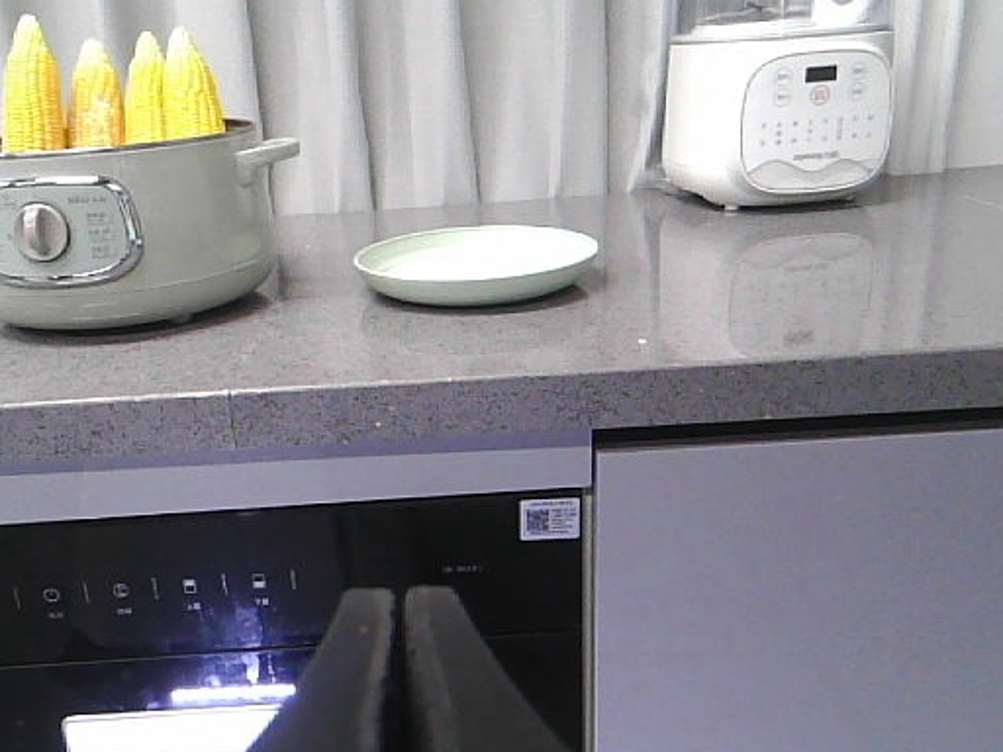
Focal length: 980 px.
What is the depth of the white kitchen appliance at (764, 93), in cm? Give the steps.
Real size ≈ 21.7 cm
Edge pixels: (667, 93), (892, 93)
Size in pixels = 892 - 667 = 225 px
Depth = focal length · real size / size in pixels = 980 · 21.7 / 225 = 94.5 cm
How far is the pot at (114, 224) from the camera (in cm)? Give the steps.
Real size ≈ 12.4 cm
Edge pixels: (109, 149), (122, 326)
Size in pixels = √((122 - 109)² + (326 - 149)²) = 177 px
Depth = focal length · real size / size in pixels = 980 · 12.4 / 177 = 68.7 cm
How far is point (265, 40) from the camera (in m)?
1.146
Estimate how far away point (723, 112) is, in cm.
97.1
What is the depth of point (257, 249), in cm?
76.6
